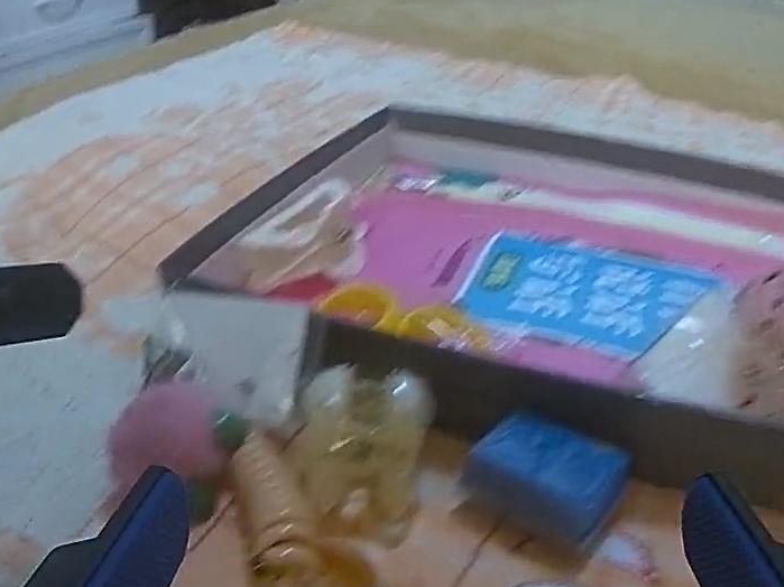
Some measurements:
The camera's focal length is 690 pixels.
<question>Which side, right or left, should the arm veer to deliberately nudge the shallow dark box at (667, 429)?</question>
<answer>right</answer>
<question>If the amber clip at (286, 524) and the blue block at (544, 468) exchange spots in this image, where does the amber clip at (286, 524) sit relative to the blue block at (544, 468), right or left?</question>
<answer>right</answer>
<question>In photo terms, if a rope tied to the shallow dark box at (667, 429) is pulled rightwards, does the shallow dark box at (667, 429) move away from the centre or toward the centre?</question>
<answer>away from the centre</answer>
<question>Reading the objects left to right like words in a sentence, does the blue block at (544, 468) come before or after the amber clip at (286, 524)?</question>
<answer>after</answer>
